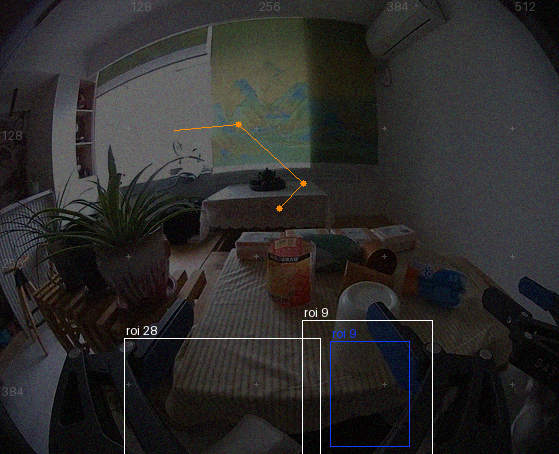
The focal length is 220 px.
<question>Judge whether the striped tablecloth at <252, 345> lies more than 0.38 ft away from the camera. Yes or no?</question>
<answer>yes</answer>
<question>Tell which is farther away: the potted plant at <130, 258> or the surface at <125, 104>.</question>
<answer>the surface at <125, 104></answer>
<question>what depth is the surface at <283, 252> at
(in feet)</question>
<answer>1.3 ft</answer>
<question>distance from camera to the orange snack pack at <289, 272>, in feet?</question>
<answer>1.0 ft</answer>
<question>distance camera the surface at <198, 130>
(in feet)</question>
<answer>7.2 ft</answer>
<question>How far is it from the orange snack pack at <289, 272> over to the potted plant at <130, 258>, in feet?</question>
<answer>0.9 ft</answer>
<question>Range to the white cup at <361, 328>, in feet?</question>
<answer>0.6 ft</answer>
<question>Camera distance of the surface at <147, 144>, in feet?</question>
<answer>7.3 ft</answer>
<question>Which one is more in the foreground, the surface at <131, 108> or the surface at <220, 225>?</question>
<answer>the surface at <220, 225></answer>
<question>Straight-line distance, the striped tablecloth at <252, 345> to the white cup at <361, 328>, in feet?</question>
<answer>0.5 ft</answer>
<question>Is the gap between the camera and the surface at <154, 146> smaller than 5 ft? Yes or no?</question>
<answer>no</answer>
